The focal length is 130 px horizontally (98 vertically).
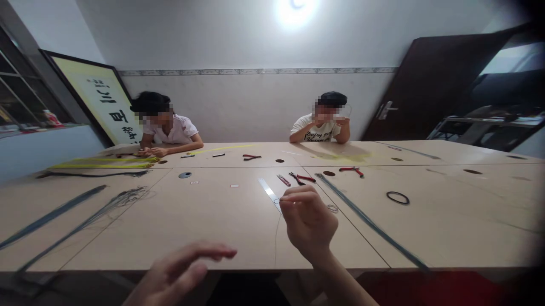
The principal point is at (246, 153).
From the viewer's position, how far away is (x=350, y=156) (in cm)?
87.1

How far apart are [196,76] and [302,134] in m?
1.73

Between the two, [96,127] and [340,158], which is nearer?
[340,158]

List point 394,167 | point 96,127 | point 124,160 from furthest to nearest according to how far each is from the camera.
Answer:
point 96,127 > point 124,160 > point 394,167

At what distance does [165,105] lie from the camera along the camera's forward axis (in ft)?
3.02

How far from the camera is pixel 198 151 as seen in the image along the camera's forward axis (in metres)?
1.02

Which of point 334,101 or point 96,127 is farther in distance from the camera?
point 96,127

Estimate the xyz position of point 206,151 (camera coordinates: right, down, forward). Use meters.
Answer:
(-0.303, -0.022, 1.014)

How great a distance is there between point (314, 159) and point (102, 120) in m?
2.38

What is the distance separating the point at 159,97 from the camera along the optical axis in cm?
88.9

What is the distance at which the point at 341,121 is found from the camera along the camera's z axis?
913 mm

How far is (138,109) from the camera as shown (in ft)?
2.80

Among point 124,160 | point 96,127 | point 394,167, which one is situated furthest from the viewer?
point 96,127

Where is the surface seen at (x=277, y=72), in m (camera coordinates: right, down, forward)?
(0.394, -1.392, 1.727)

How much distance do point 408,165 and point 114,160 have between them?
1.85 metres

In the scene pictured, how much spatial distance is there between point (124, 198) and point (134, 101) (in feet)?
2.49

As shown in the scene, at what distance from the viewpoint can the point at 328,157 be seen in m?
0.86

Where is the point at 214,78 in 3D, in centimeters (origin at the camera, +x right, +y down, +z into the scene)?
(-43.4, -133.2, 179.9)

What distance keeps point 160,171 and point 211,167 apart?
0.918ft

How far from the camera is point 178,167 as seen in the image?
30.46 inches

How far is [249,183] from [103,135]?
2.23 metres

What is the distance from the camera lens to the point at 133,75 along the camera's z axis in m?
1.70
